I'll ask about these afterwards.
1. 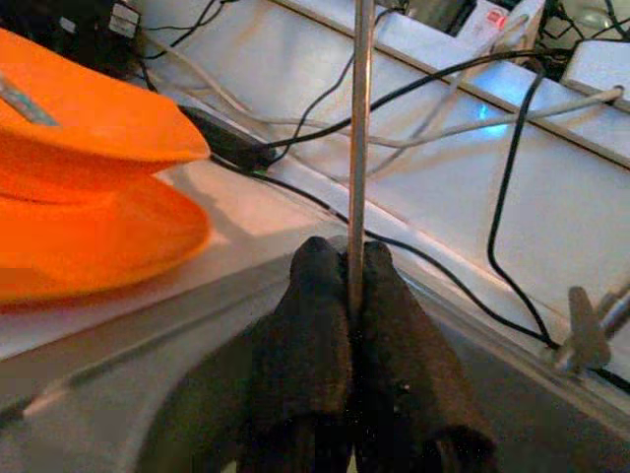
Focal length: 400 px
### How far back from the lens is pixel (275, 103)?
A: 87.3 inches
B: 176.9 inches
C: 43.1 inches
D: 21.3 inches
D

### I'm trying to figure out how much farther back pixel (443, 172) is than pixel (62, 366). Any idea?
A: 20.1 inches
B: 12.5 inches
B

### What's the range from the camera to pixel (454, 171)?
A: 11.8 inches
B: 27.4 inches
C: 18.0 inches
C

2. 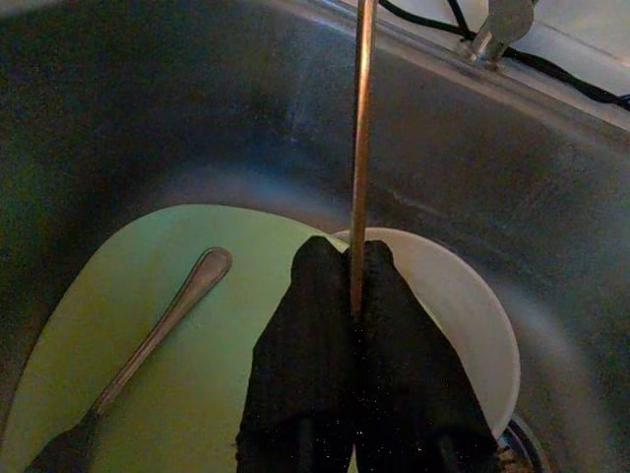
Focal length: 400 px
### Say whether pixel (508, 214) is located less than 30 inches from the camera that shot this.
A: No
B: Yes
B

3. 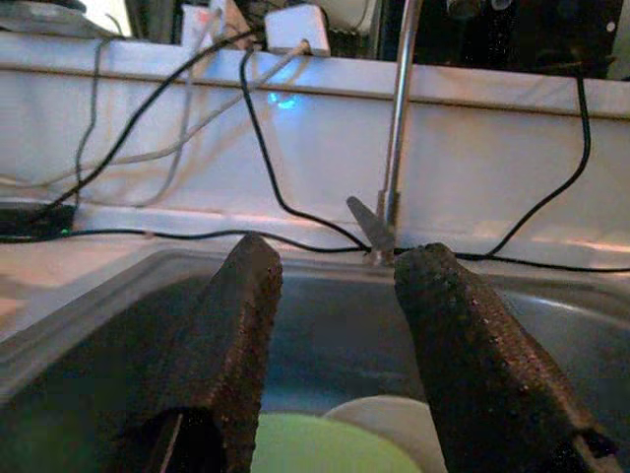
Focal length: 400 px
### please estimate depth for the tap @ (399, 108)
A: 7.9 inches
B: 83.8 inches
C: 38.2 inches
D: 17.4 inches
D

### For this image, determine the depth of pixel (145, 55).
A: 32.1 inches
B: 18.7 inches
B

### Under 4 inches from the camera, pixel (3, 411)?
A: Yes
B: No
B

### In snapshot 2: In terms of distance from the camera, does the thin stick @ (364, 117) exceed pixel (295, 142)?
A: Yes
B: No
B

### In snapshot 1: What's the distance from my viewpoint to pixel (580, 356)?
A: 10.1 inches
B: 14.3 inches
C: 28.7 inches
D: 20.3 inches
B

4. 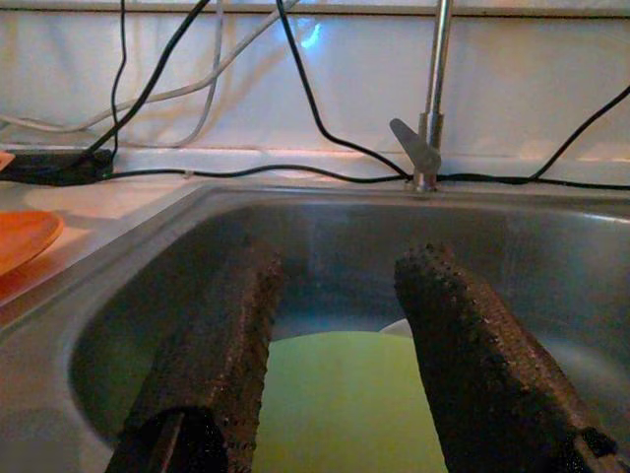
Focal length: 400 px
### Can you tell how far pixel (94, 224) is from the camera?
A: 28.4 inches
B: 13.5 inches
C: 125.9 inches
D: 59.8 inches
B

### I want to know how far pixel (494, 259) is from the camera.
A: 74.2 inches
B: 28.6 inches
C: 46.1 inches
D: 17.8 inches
D

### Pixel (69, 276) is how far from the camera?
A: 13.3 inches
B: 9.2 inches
B

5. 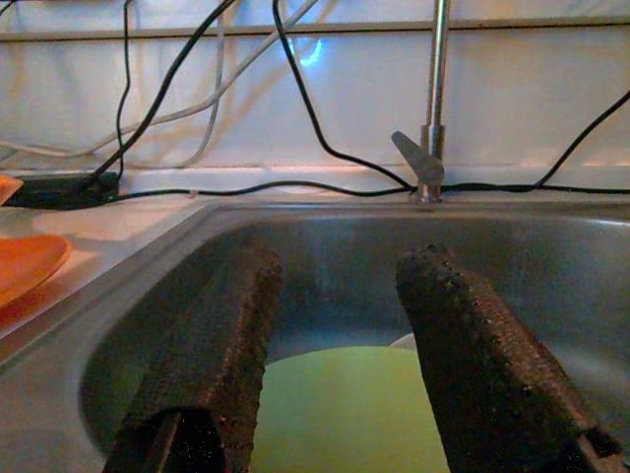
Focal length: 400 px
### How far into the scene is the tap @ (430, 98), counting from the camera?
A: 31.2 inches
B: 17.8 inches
B

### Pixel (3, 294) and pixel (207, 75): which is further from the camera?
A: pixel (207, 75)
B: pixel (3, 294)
A

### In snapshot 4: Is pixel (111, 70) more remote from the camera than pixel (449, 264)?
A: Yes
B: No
A

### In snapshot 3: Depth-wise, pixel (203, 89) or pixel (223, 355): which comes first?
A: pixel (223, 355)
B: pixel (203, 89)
A

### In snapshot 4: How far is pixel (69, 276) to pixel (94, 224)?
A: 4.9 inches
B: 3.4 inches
A

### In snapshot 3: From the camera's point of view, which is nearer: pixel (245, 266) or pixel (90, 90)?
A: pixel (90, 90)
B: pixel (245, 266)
B

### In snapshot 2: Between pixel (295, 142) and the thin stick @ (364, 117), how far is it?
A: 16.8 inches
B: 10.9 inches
B

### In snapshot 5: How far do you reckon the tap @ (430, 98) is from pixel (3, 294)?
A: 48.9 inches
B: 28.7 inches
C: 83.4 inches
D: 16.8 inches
D

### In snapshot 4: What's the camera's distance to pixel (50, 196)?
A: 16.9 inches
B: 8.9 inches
A

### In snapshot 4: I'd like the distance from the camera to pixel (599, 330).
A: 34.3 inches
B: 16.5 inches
B

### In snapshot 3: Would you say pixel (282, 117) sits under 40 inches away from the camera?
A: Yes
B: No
A

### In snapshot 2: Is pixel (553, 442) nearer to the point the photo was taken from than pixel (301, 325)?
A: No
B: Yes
A

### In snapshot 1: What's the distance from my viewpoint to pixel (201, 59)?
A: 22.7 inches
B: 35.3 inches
A

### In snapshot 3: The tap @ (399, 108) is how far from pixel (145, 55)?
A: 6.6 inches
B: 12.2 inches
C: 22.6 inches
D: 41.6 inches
B

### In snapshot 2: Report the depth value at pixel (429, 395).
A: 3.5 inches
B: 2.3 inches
B

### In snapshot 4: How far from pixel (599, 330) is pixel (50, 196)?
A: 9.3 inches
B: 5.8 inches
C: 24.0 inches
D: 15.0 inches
C

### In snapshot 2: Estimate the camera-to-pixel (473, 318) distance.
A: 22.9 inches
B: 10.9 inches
B

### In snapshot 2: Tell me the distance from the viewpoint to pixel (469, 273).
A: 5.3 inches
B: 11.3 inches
B

